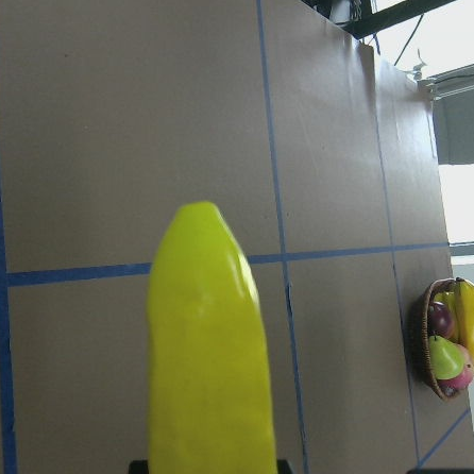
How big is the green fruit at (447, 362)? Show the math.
Actual span ≈ 7.0 cm
Edge pixels: (445, 339), (449, 378)
Span in pixels = √((449 − 445)² + (378 − 339)²) = 39 px
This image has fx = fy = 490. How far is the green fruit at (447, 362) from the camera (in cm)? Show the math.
Depth = focal length × actual span / span in pixels = 490 × 7.0 / 39 = 87.9 cm
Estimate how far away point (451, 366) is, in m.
0.879
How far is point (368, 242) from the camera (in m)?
0.855
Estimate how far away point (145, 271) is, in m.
0.457
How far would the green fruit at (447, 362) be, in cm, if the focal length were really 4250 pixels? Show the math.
Depth = focal length × actual span / span in pixels = 4250 × 7.0 / 39 = 762.8 cm
